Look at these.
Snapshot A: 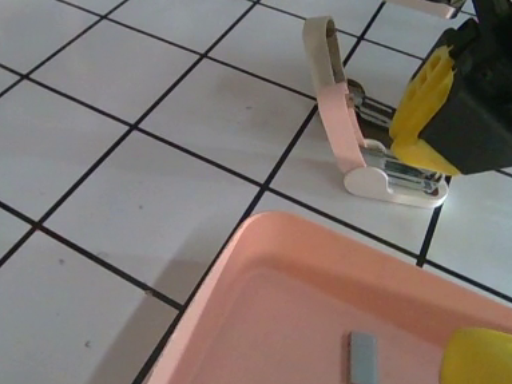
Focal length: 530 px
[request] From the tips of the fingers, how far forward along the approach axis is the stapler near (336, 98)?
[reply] ~8.5 inches.
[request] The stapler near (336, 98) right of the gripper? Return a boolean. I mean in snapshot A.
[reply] True
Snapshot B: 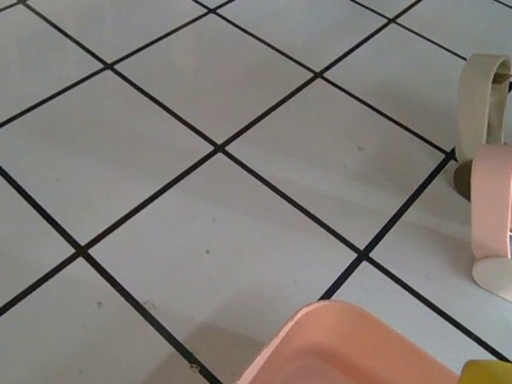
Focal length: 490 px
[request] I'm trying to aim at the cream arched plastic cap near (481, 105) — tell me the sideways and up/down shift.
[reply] Right by 5.2 inches, up by 0.4 inches.
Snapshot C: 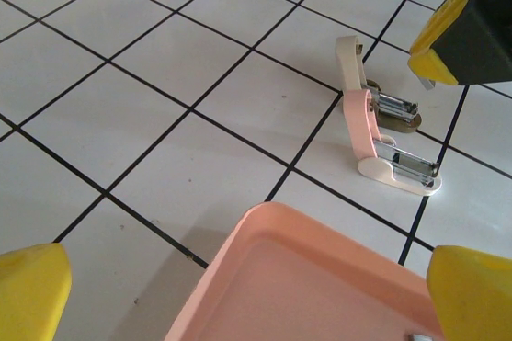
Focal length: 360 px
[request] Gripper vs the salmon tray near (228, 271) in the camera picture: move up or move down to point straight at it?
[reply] Down.
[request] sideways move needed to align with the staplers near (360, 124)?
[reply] Right by 3.1 inches.
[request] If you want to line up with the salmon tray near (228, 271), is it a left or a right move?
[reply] Left.
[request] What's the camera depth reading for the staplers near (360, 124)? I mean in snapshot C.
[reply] ~9.9 inches.
